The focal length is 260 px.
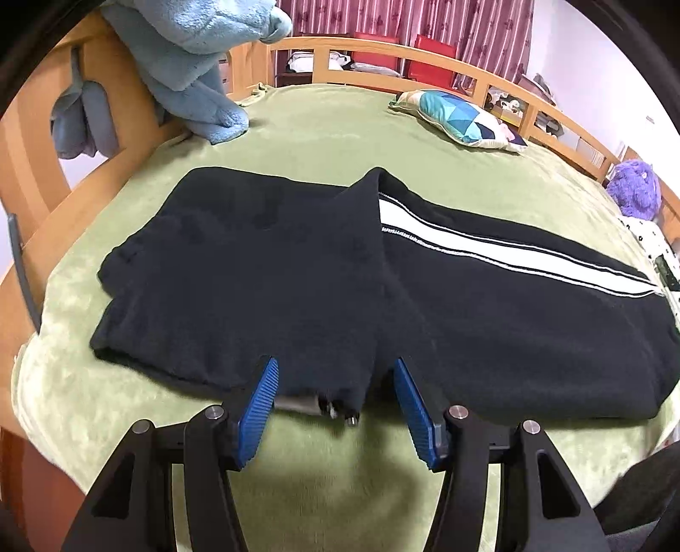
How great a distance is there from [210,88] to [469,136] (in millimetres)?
589

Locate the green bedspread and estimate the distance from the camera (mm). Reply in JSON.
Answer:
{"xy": [340, 123], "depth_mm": 510}

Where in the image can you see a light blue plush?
[200,68]

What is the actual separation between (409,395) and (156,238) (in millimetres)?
251

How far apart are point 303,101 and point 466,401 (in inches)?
34.14

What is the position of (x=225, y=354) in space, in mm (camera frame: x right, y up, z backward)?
(-68, -36, -148)

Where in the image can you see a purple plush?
[633, 191]

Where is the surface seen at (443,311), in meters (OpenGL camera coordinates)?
(0.081, -0.012, -0.186)

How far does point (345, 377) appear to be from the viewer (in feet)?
0.44

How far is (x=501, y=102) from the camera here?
118.4cm

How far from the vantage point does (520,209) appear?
35.2 cm

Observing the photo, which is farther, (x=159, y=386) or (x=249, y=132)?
(x=249, y=132)

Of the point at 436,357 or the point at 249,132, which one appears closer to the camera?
the point at 436,357

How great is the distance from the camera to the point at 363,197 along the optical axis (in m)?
0.21

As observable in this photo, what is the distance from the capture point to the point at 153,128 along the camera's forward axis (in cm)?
34.8

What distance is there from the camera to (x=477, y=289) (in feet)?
0.67

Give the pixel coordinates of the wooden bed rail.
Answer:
(468, 72)

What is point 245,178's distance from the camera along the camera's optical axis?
10.52 inches

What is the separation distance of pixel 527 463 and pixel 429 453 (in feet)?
0.11

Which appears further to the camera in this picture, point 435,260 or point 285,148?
point 285,148

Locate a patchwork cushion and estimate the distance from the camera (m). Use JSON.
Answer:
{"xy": [459, 119], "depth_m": 0.486}

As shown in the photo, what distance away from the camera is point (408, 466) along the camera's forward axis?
0.414 feet
